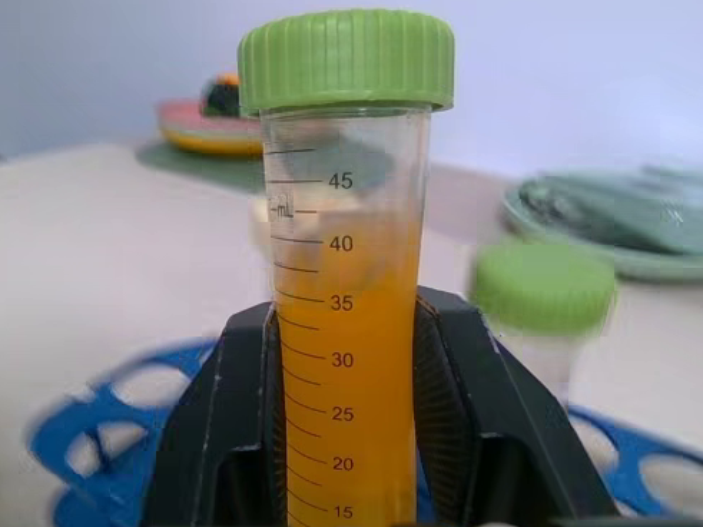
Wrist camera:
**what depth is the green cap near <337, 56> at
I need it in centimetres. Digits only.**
7.3

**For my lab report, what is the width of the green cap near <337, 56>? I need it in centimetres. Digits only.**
1.1

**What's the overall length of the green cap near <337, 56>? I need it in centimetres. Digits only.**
3.1

